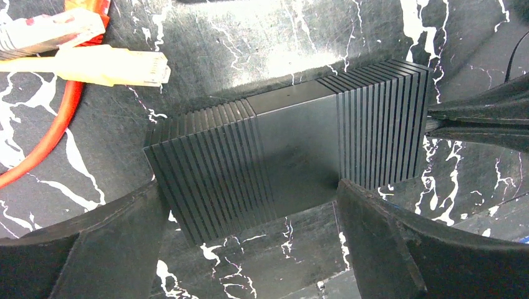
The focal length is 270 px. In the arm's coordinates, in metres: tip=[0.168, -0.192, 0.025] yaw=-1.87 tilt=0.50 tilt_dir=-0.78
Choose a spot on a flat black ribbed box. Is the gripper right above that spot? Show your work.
Flat black ribbed box: at (293, 149)
Where the gripper would land: (255, 184)
Gap right in the picture ≈ 0.015 m
Gap up in the picture ≈ 0.025 m
Picture right, in the arm's axes = (cos(yaw), sin(yaw)) = (cos(-1.87), sin(-1.87)) = (-0.295, -0.956)
Picture up, in the arm's axes = (-sin(yaw), cos(yaw)) = (0.956, -0.295)
Move = gap right * picture right + gap up * picture up = 0.015 * (-0.295, -0.956) + 0.025 * (0.956, -0.295) = (0.019, -0.022) m
New position = tip + move = (0.168, -0.192) + (0.019, -0.022) = (0.187, -0.214) m
Distance to move = sqrt(0.019^2 + (-0.022)^2) = 0.029 m
Lined up (within 0.02 m)? 0.029 >= 0.02, so no
